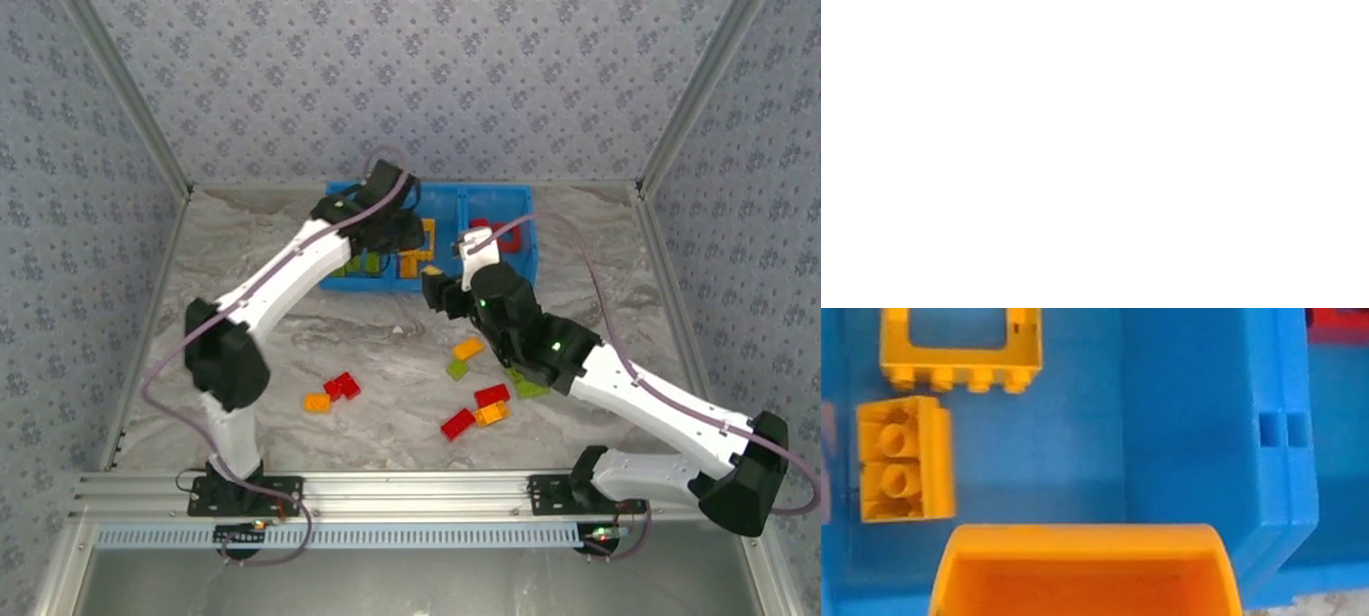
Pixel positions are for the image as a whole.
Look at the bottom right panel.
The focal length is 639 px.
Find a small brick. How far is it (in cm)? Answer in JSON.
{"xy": [903, 459], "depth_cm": 25.3}
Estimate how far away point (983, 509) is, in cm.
28.3
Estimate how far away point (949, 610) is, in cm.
6.9
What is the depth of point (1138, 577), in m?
0.08
